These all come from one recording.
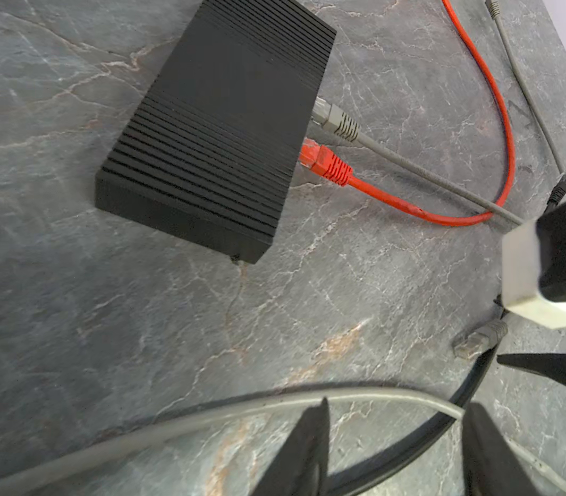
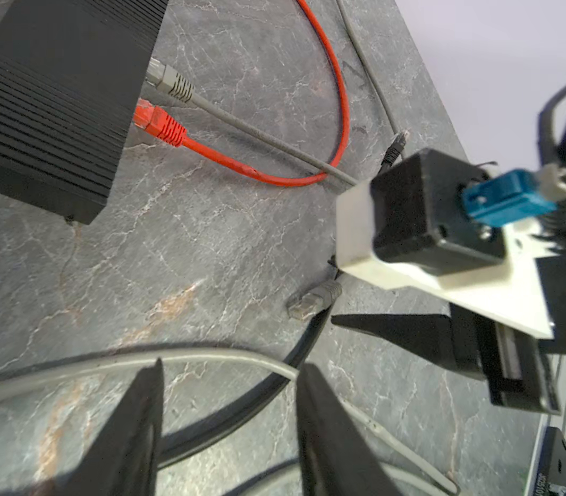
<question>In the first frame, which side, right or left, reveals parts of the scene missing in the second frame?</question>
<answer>left</answer>
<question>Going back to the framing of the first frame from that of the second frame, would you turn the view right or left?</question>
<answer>left</answer>
